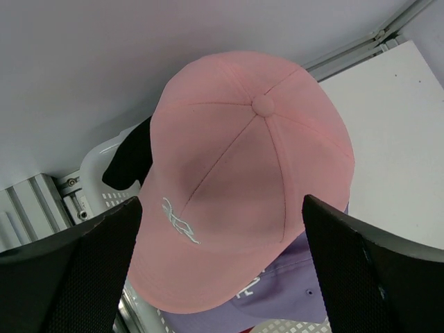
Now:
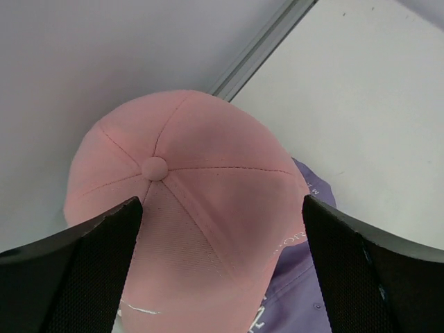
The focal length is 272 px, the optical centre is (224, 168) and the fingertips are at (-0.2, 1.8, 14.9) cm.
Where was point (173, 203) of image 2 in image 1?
[267, 138]
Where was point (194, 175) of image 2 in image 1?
[291, 126]
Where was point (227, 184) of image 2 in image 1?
[313, 144]
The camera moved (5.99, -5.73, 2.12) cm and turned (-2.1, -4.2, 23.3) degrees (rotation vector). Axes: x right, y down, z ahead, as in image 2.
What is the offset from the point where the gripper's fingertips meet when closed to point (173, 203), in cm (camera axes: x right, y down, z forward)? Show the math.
Same point in image 1: (267, 138)
Lens distortion: small
Without the rotation = (267, 138) rotated by (2.1, 4.2, -23.3) degrees = (270, 109)
Shift in x = 270 - 173 = 97 px
Pixels from centre = 270 - 224 = 46 px
Depth = (focal length * move right - pixels from centre * move ahead) / shift = (272 * 5.99 - 46 * 2.12) / 97 = (1629.28 - 97.52) / 97 = 1531.76 / 97 = 15.8 cm
Right of the camera = (x - centre x) * depth / focal length = (173 - 224) * 15.8 / 272 = -3.0 cm
Down from the camera = (y - centre y) * depth / focal length = (203 - 168) * 15.8 / 272 = 2.0 cm
Offset = (right, down, depth) - fingertips = (-3.0, 2.0, 15.8) - (-0.2, 1.8, 14.9) = (-2.8, 0.2, 0.9) cm
Between the fingers? maybe
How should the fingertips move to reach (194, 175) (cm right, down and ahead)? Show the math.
Same point in image 1: (291, 126)
Lens distortion: small
Without the rotation = (291, 126) rotated by (2.1, 4.2, -23.3) degrees = (288, 87)
Shift in x = 288 - 194 = 94 px
Pixels from centre = 288 - 224 = 64 px
Depth = (focal length * move right - pixels from centre * move ahead) / shift = (272 * 5.99 - 64 * 2.12) / 94 = (1629.28 - 135.68) / 94 = 1493.6 / 94 = 15.9 cm
Right of the camera = (x - centre x) * depth / focal length = (194 - 224) * 15.9 / 272 = -1.8 cm
Down from the camera = (y - centre y) * depth / focal length = (175 - 168) * 15.9 / 272 = 0.4 cm
Offset = (right, down, depth) - fingertips = (-1.8, 0.4, 15.9) - (-0.2, 1.8, 14.9) = (-1.6, -1.4, 1.0) cm
Between the fingers? no
